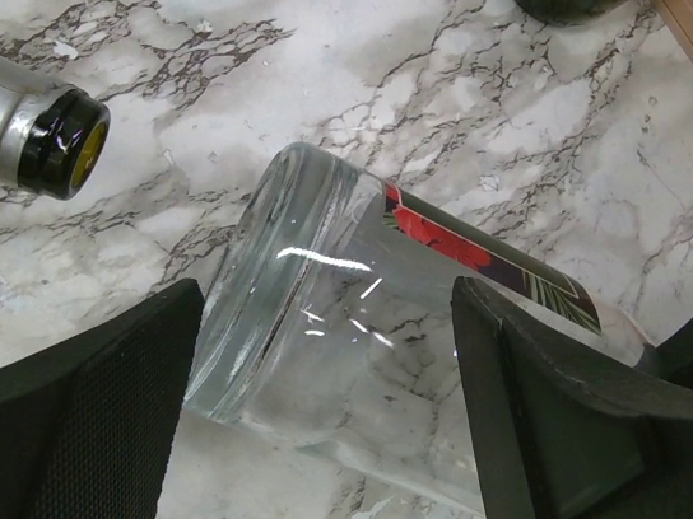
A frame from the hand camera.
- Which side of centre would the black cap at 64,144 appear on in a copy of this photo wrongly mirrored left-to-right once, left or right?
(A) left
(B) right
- B
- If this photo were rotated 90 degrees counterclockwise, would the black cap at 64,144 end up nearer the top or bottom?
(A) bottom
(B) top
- A
